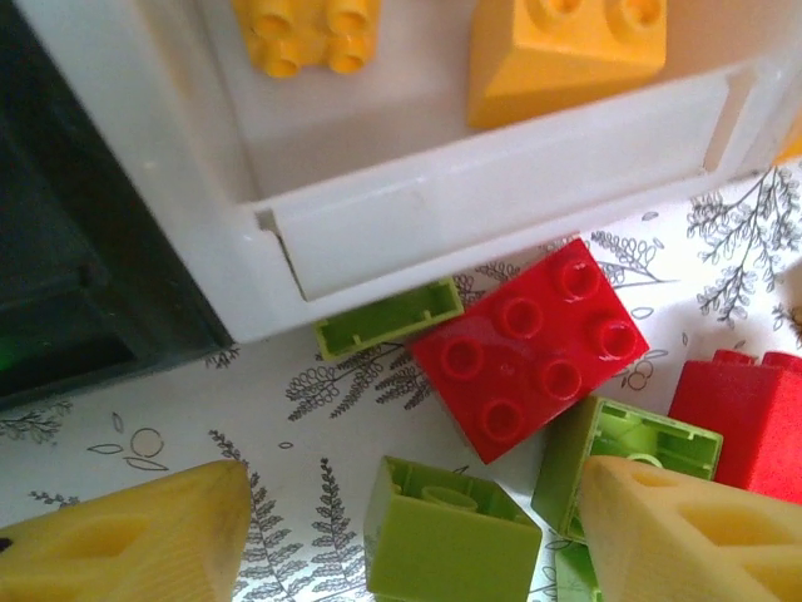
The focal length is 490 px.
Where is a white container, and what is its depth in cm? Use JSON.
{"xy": [313, 195], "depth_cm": 8.1}
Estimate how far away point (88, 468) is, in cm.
11.7
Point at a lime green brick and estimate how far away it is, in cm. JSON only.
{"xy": [449, 538], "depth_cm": 9.4}
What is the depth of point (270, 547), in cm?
12.0
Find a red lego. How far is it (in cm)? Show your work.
Position in the image: (544, 339)
Endpoints: (447, 406), (616, 296)
Size in the image = √((616 − 447)² + (406 − 296)²) = 202 px
Real size ≈ 4.7 cm
Distance from the camera = focal length × real size ÷ size in the image = 490 × 4.7 ÷ 202 = 11.4 cm
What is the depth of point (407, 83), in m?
0.129
